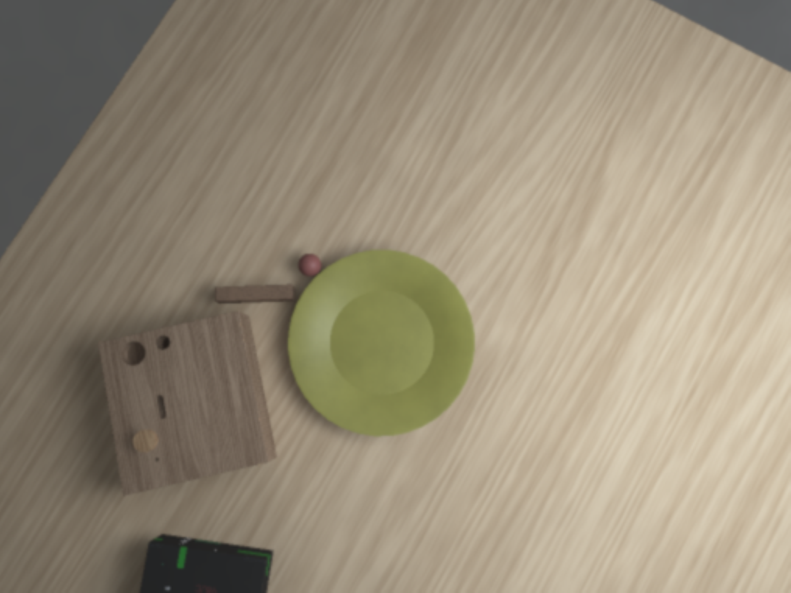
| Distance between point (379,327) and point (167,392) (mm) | 231 |
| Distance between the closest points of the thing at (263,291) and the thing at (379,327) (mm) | 7 |
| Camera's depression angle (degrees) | 82 |
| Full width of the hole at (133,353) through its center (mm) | 25 |
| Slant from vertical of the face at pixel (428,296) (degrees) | 69 |
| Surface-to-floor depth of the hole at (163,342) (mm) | 19 |
